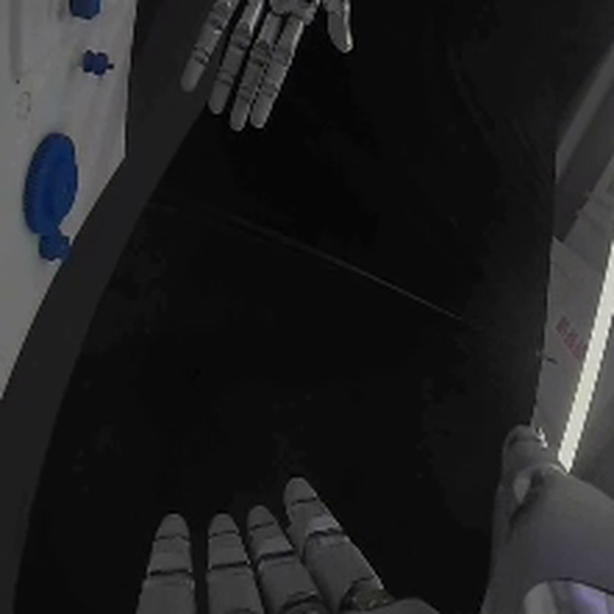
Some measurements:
the depth at point x=193, y=29?
Point x=193, y=29 sits about 509mm away.
Point x=87, y=179 vs point x=126, y=165, which is nearer the lens?
It looks like point x=87, y=179 is nearer.
Which is closer to the camera if you compare point x=95, y=231 and point x=156, y=109?
I'd say point x=95, y=231.
